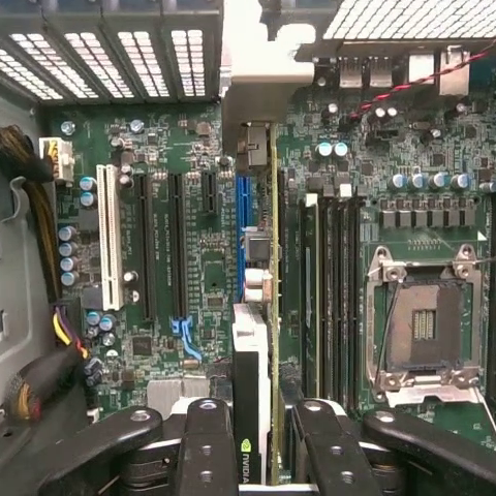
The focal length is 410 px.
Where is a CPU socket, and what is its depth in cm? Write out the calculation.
Location: (426, 359)
Endpoints: (423, 261), (423, 400)
Apparent size = 400 − 261 = 139 px
True size ≈ 8.8 cm
Depth = focal length × true size ÷ apparent size = 410 × 8.8 ÷ 139 = 26.0 cm
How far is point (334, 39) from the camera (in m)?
0.212
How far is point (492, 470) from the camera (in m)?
0.077
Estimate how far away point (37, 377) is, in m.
0.191
